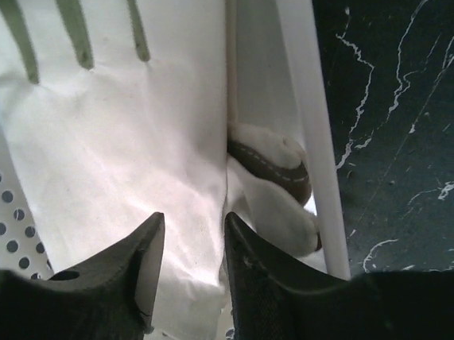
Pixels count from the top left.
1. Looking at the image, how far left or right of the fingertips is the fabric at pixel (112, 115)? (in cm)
Left by 4.1cm
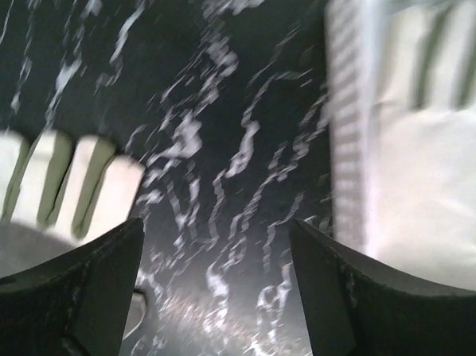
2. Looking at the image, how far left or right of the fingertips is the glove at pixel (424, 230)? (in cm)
Right by 18.0cm
